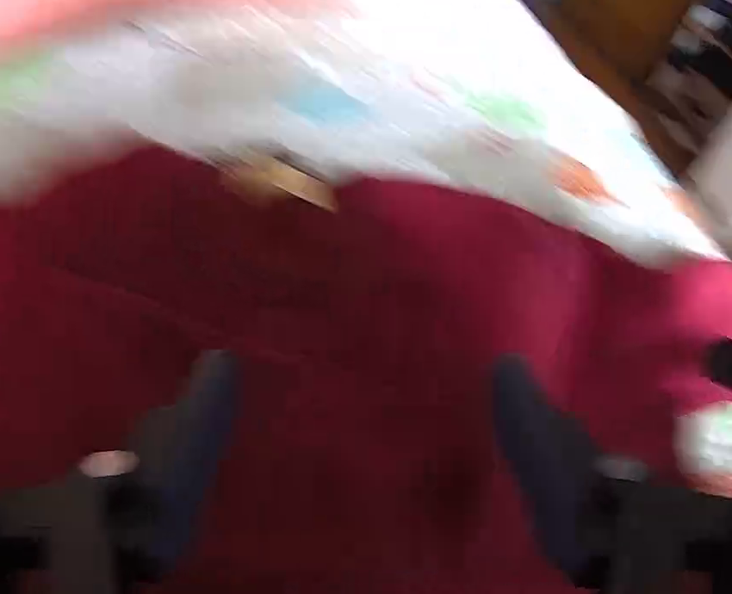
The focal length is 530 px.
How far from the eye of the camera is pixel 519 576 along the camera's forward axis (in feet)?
0.655

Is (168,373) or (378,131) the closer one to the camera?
(168,373)

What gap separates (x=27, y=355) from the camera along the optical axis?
18.4cm

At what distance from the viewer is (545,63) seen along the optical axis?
0.574 meters

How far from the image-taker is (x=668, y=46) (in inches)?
77.66

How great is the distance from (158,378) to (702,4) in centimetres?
237.0

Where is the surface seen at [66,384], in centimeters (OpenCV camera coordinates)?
(-11.8, 3.7, 18.6)

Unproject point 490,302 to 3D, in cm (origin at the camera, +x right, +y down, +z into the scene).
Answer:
(7.0, 0.4, 29.5)

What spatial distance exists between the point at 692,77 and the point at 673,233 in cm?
190.7

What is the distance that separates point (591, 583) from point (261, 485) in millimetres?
153

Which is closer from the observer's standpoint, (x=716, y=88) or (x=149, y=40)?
(x=149, y=40)

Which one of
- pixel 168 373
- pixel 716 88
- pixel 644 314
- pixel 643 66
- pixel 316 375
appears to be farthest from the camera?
pixel 643 66

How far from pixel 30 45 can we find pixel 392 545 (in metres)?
0.419

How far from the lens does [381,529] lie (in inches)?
7.85

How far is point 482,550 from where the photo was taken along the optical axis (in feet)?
0.669

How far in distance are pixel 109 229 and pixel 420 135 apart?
249mm

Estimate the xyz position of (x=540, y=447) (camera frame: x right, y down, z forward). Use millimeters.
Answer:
(30, 27, 88)

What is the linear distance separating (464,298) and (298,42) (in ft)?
0.941

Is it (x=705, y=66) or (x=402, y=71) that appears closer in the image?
(x=402, y=71)

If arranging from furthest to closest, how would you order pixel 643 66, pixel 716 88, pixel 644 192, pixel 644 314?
pixel 643 66 > pixel 716 88 > pixel 644 192 > pixel 644 314

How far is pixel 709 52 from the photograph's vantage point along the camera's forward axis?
1.638 metres

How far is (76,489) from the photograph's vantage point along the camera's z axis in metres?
0.071

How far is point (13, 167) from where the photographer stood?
0.867ft
